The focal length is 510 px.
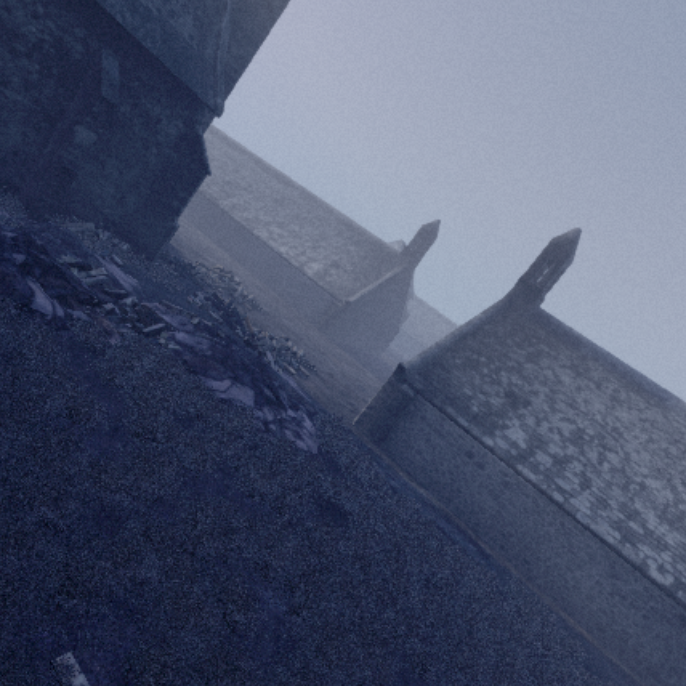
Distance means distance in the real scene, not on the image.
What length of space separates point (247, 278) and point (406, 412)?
76.2ft

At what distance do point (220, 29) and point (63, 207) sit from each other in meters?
9.48

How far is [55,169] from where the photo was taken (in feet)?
54.3

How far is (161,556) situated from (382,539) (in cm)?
728

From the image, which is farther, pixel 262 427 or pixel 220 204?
pixel 220 204

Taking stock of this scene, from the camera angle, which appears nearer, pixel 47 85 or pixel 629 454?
pixel 47 85

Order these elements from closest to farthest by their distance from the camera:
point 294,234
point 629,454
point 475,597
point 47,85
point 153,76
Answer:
point 475,597 < point 47,85 < point 153,76 < point 629,454 < point 294,234

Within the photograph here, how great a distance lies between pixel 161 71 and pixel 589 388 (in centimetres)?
2109

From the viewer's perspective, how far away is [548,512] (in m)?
18.5

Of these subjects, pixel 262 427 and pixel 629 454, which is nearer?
pixel 262 427

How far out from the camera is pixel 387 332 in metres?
50.3

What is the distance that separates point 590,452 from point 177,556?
17770mm

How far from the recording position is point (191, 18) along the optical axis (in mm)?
19356

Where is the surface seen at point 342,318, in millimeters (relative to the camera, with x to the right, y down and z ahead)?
(-125, -1890, 40501)

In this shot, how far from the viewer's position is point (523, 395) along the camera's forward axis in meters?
21.6

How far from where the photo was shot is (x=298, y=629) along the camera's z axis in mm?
7621

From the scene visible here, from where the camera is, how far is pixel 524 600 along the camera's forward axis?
14.6 metres

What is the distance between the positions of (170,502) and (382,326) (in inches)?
1606

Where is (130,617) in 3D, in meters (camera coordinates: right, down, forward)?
(-2.53, 3.28, 5.89)

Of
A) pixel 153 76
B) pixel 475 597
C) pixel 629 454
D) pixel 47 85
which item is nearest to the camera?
pixel 475 597

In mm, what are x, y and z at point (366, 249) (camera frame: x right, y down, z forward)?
(1979, -8204, 45768)

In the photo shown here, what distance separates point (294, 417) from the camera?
16464 millimetres

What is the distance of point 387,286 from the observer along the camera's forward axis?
144 feet
